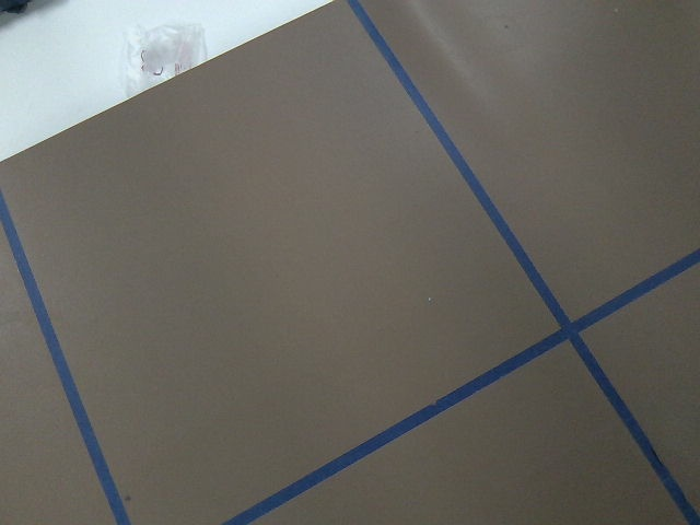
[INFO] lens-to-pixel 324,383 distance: 44.7 centimetres
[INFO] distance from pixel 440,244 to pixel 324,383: 15.8 centimetres
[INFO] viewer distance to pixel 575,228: 47.9 centimetres
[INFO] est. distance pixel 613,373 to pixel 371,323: 20.8 centimetres
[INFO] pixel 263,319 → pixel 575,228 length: 29.1 centimetres
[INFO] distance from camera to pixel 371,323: 46.0 centimetres
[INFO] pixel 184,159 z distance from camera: 50.4 centimetres
